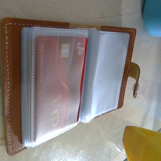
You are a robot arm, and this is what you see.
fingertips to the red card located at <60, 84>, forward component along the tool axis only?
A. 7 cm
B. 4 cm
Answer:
B
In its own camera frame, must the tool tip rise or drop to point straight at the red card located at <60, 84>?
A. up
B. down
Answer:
A
